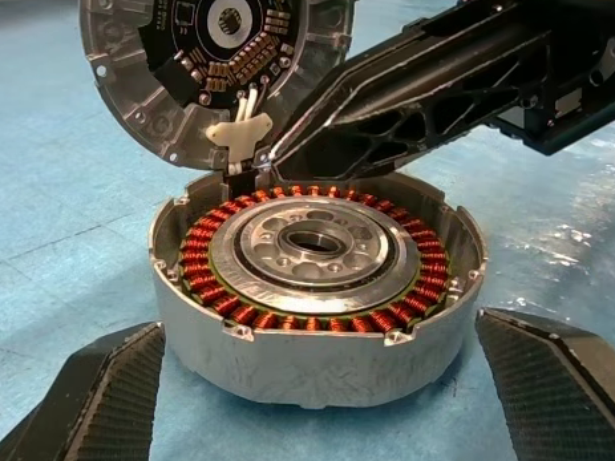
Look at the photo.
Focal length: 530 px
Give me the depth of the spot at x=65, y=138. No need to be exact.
27 cm
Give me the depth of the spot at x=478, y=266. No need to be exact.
14 cm
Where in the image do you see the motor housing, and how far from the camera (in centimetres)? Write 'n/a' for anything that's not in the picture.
x=312, y=273, 14 cm
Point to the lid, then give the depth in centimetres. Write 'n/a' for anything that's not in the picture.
x=218, y=35, 16 cm
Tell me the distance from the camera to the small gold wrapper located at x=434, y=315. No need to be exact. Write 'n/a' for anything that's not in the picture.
n/a
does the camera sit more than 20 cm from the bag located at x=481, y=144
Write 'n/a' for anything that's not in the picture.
n/a
